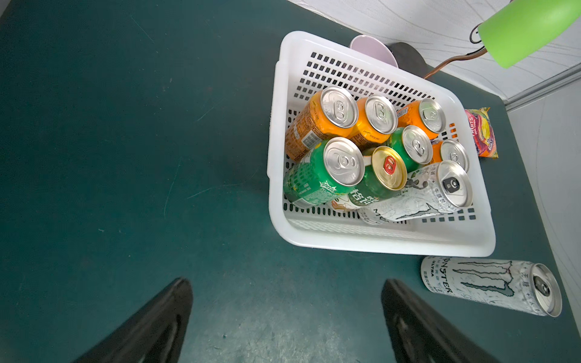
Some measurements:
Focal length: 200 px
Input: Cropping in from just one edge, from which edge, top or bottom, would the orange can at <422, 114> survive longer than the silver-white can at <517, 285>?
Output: bottom
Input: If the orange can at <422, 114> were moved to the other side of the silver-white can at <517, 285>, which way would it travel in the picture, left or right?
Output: right
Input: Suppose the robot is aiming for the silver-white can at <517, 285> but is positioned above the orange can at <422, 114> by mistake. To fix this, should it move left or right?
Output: right
